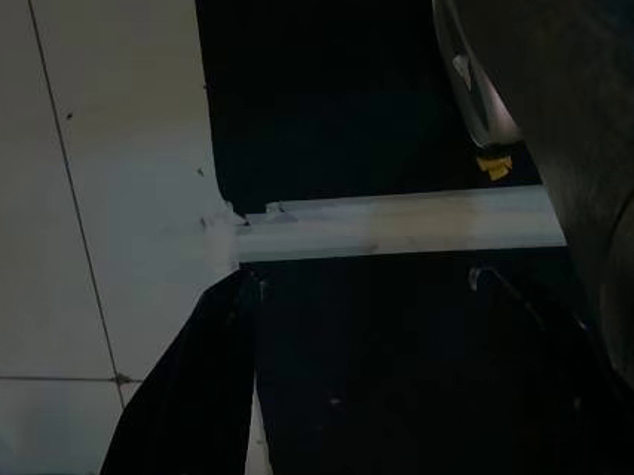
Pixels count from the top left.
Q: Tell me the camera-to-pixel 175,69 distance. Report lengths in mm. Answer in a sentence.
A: The z-distance from the camera to pixel 175,69 is 527 millimetres.
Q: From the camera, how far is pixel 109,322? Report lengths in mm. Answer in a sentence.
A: Pixel 109,322 has a depth from the camera of 646 millimetres.
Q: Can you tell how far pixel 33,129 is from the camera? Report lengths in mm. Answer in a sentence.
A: The z-distance from the camera to pixel 33,129 is 579 millimetres.
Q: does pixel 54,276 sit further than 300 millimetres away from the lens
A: Yes
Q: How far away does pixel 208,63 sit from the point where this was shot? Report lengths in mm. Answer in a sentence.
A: Along the camera's viewing axis, pixel 208,63 is 516 millimetres out.
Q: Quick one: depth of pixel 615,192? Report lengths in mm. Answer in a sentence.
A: From the lens, pixel 615,192 is about 89 millimetres away.
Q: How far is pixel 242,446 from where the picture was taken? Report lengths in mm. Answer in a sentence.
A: The camera is separated from pixel 242,446 by 95 millimetres.
